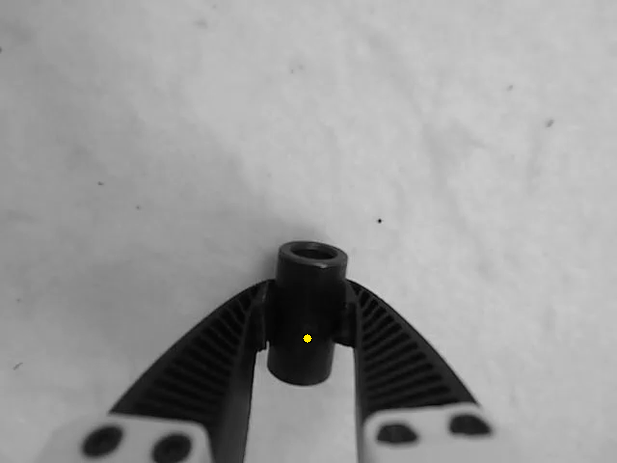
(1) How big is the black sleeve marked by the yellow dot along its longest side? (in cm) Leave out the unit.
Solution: 3.8
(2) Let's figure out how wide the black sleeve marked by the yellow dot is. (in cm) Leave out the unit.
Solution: 2.2
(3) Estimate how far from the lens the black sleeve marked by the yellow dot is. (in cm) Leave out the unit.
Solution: 11.2
